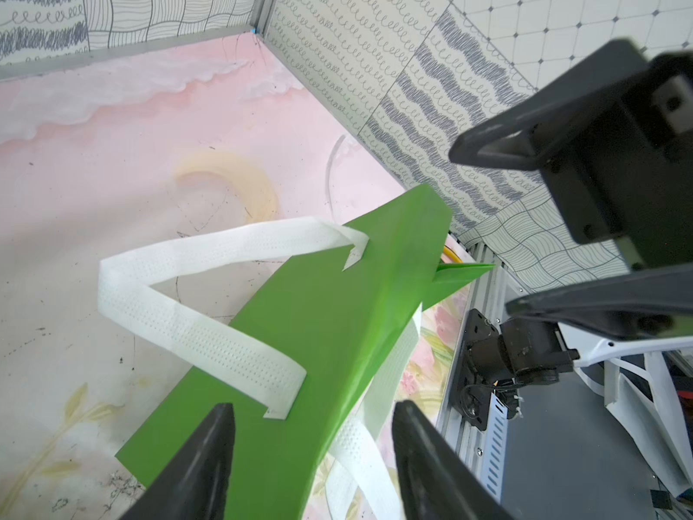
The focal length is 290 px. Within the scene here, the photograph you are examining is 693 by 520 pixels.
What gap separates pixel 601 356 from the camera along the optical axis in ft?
1.424

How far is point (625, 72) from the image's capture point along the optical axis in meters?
0.132

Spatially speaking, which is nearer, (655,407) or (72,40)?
(72,40)

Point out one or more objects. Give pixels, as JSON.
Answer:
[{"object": "bag", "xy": [309, 324]}]

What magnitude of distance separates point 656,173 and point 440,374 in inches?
16.16

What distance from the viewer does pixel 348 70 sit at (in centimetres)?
66.7

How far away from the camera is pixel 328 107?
2.410ft

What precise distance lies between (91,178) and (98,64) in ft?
0.669

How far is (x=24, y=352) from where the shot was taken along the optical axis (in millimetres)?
232

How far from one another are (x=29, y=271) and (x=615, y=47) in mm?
454

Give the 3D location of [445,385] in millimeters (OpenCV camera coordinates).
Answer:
(155, 188, 492)

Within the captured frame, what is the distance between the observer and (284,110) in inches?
22.28

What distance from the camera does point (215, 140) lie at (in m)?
0.445

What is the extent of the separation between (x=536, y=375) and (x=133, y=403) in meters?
0.519

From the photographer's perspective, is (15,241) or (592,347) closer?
(15,241)

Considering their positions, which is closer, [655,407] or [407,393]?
[407,393]

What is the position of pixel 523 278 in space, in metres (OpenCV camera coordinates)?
(0.411, 0.040, 0.740)

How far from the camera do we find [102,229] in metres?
0.305
